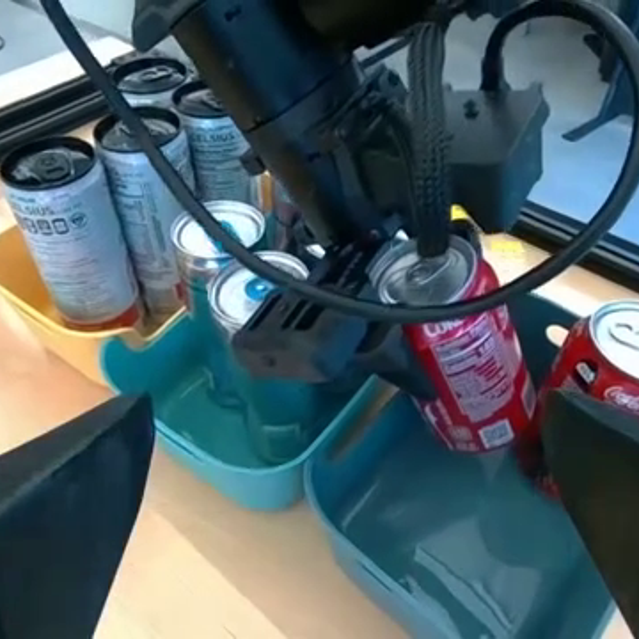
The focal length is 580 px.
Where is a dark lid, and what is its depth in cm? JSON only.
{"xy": [48, 162], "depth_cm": 33.4}
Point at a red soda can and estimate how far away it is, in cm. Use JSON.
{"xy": [632, 352], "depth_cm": 28.2}
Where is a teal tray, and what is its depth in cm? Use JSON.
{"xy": [187, 409], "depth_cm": 40.1}
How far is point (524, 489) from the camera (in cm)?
35.9
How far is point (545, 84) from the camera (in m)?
2.59
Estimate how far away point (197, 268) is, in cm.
30.5
